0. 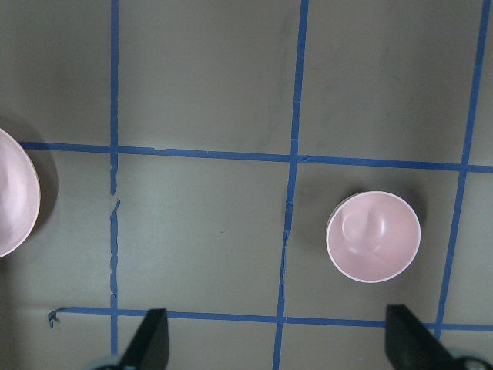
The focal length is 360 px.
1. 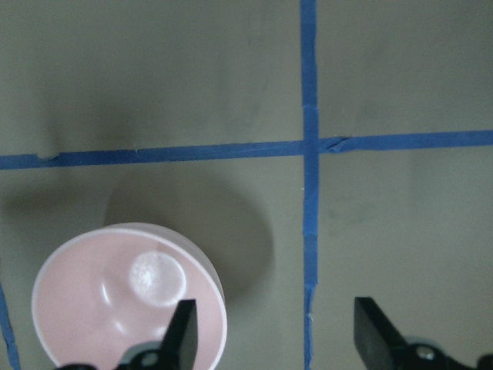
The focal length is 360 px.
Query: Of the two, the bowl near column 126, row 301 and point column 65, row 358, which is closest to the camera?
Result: point column 65, row 358
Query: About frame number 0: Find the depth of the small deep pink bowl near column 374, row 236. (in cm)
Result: 49.4
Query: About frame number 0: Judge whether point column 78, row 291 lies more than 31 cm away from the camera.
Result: yes
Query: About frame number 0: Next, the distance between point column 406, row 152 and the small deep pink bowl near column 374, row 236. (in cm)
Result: 12.3
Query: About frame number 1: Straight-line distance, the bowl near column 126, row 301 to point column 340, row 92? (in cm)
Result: 20.9
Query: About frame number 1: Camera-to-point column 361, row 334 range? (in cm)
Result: 14.4
